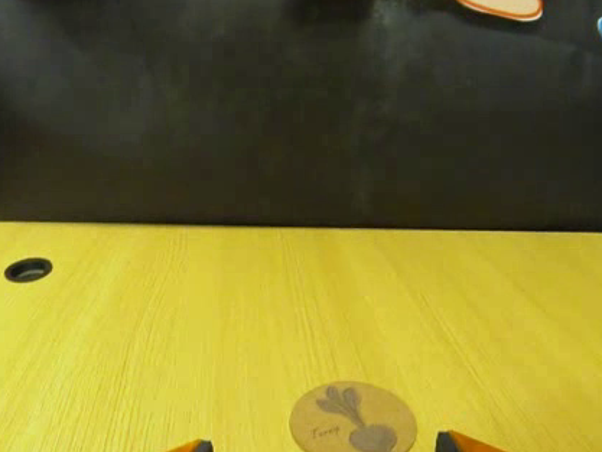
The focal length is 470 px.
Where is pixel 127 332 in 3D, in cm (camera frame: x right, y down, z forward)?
(-14.1, 9.6, 34.5)

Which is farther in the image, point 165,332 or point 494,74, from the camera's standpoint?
point 494,74

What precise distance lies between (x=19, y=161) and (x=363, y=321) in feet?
1.460

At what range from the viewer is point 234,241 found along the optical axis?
519mm

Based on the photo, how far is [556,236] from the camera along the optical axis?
0.619 metres

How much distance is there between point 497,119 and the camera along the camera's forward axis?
1.804 feet

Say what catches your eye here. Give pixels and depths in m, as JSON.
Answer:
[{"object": "round brown coaster", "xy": [351, 425], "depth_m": 0.270}, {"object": "yellow wooden desk", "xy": [212, 325], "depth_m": 0.369}]

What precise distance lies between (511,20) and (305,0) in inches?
10.54

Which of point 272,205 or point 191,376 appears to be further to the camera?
point 272,205

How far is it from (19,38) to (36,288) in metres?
0.317

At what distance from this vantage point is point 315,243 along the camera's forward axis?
0.530 meters

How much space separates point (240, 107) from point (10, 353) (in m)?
0.366

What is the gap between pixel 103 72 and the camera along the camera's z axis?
1.491 feet

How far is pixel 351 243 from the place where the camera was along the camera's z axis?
0.539 metres

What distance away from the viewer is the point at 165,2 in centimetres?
43.2

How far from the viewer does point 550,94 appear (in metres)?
0.545

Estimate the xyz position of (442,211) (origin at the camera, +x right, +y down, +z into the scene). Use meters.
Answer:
(0.189, -0.023, 0.597)

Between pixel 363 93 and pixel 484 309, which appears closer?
pixel 484 309
